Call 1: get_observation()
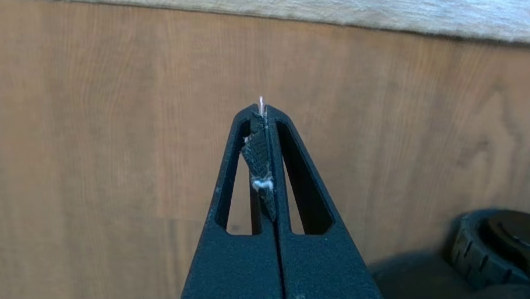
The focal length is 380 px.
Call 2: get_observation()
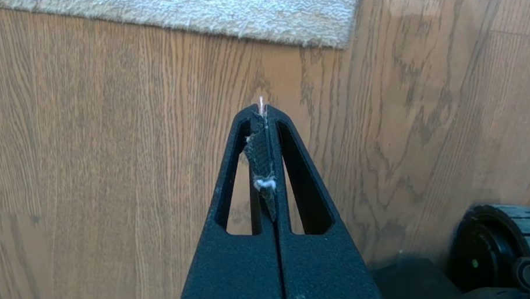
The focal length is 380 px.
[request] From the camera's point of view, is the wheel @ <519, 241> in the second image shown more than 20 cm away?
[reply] yes
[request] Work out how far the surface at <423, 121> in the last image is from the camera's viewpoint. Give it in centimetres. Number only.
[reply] 48.1
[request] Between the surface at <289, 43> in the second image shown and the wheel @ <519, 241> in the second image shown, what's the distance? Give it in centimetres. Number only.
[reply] 33.4
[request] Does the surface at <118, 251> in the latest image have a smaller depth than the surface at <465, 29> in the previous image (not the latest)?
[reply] no
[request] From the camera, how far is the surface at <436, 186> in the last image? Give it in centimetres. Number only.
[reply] 52.4
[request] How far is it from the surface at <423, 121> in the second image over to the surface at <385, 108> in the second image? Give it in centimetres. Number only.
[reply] 5.2
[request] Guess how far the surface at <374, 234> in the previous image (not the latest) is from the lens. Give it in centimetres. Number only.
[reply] 55.1
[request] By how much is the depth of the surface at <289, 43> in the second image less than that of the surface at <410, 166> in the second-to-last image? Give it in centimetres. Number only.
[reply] 7.8
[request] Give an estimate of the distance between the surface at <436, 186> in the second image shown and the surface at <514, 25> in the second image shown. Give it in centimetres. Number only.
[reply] 21.0
